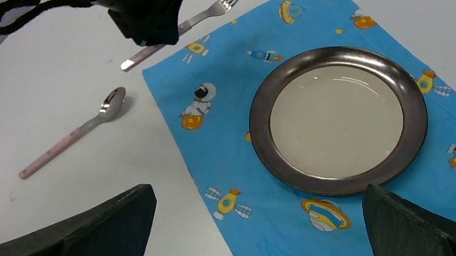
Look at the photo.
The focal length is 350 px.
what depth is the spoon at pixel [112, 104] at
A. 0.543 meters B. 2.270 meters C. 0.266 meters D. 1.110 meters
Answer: A
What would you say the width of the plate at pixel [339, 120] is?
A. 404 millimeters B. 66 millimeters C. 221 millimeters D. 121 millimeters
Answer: C
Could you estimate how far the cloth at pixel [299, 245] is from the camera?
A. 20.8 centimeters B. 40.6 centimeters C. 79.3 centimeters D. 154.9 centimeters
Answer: B
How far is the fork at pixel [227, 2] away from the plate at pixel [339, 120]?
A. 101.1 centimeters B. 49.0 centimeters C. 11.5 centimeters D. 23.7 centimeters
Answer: D
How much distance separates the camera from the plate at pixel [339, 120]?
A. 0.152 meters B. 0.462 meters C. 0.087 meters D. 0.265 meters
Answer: B
